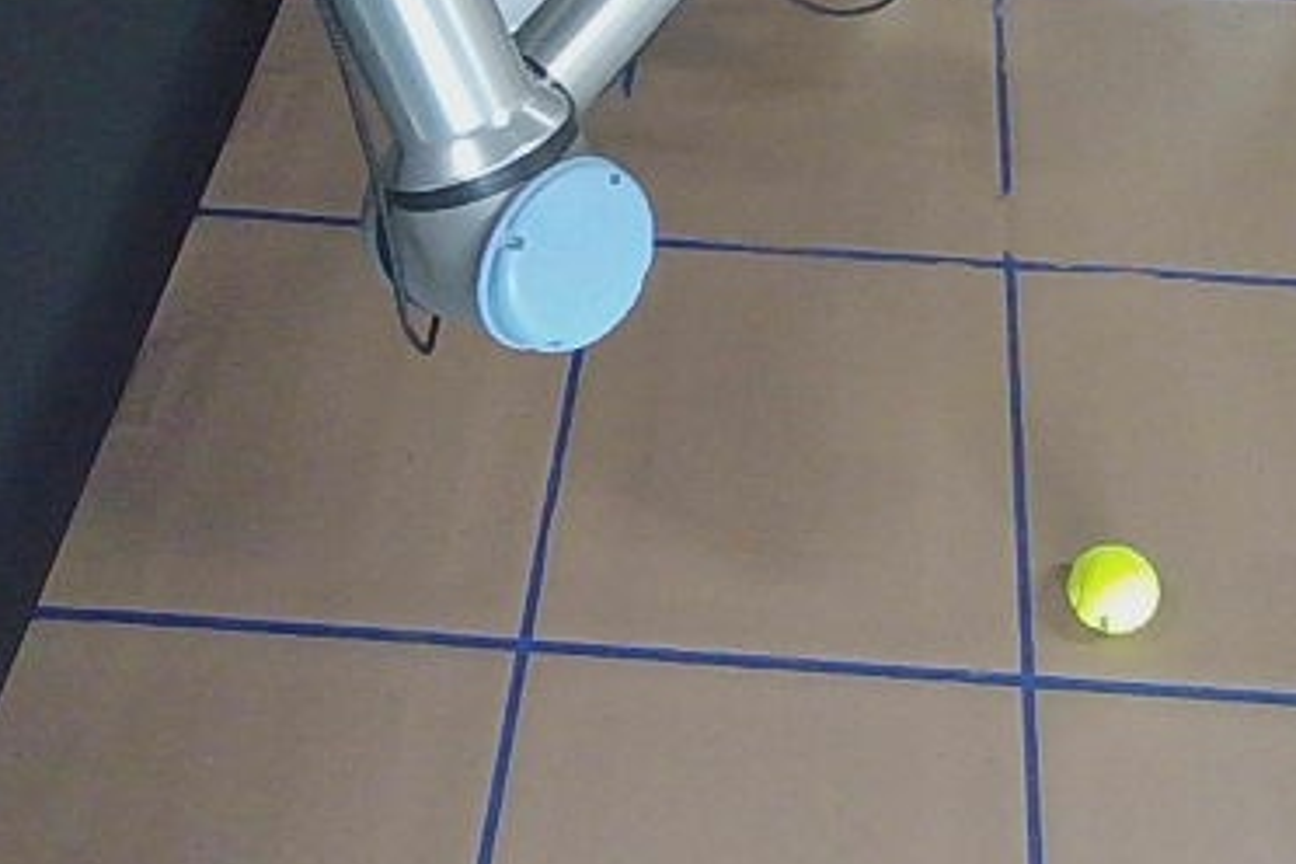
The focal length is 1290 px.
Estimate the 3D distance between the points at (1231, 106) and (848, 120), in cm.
40.4
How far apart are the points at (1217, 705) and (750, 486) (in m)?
0.407
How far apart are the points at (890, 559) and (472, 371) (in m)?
0.410
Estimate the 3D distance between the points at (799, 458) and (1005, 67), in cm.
52.0
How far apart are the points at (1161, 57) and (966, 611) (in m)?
0.681
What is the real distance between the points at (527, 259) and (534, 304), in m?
0.028
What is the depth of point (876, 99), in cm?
135.5
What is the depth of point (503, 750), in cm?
97.8
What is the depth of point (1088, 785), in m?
0.959
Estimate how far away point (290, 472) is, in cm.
110.7
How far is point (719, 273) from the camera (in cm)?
122.9
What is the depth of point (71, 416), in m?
1.240
